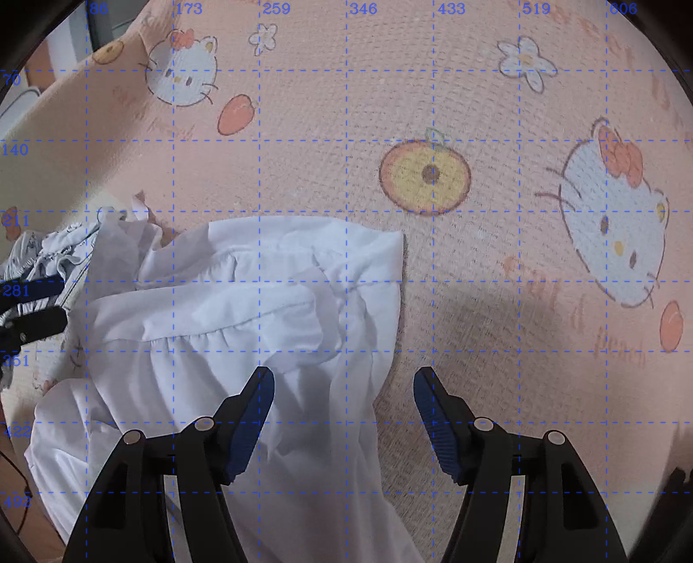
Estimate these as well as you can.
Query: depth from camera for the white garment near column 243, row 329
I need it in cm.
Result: 14.4
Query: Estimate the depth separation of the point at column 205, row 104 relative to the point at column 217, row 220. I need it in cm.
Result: 7.5
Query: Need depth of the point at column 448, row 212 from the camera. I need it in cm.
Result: 15.8
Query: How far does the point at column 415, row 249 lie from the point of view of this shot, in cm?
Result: 16.1
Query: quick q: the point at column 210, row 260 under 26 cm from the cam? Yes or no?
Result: Yes
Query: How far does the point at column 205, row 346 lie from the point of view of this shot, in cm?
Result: 13.9
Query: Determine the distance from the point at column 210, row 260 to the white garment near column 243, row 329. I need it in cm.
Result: 5.8
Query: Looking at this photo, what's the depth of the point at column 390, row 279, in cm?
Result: 15.8
